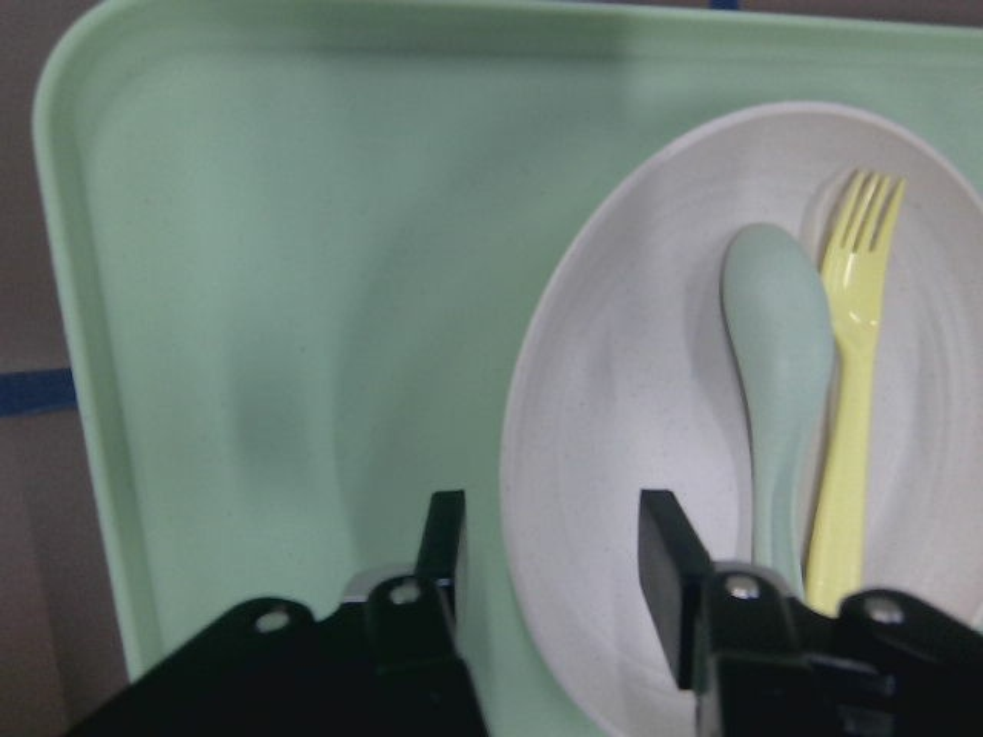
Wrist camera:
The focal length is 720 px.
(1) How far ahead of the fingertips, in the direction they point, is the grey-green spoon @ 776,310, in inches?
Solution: 3 inches
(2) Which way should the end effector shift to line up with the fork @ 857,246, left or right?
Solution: right
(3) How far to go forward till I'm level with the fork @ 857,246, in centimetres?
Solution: 9 centimetres
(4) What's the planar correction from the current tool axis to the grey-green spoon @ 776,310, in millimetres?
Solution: 69 millimetres right / 42 millimetres up
